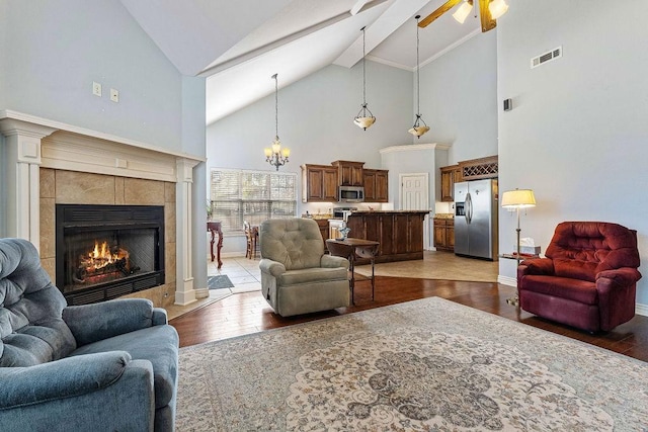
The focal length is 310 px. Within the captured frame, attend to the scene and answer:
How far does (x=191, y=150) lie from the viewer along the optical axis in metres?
3.74

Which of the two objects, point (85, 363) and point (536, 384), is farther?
point (536, 384)

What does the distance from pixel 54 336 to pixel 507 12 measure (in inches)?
245

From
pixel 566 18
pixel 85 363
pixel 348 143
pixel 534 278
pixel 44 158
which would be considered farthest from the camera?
pixel 348 143

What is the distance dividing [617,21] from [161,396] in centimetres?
534

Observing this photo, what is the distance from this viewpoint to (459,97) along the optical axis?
27.8ft

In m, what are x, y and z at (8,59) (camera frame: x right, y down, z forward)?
(-2.19, -1.09, 2.13)

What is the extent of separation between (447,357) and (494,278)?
10.8 feet

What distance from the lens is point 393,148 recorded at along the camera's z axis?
900 cm

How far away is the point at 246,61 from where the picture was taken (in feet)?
13.0

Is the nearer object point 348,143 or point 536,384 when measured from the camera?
point 536,384

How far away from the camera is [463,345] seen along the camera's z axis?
248 cm

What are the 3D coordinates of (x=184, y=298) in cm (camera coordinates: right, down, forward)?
(-165, 98, 362)

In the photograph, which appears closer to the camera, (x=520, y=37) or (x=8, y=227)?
(x=8, y=227)

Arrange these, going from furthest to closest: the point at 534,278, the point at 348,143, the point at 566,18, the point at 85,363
1. the point at 348,143
2. the point at 566,18
3. the point at 534,278
4. the point at 85,363

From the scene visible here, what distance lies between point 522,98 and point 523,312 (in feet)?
9.75

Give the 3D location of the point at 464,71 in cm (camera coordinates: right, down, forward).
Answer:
(380, -392, 830)

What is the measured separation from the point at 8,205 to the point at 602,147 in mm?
5657

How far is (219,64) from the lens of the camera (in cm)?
367

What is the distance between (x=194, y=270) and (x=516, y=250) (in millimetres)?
4292

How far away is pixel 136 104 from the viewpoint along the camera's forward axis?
10.2 ft

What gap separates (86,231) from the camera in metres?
2.76

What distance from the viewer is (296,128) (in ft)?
26.8
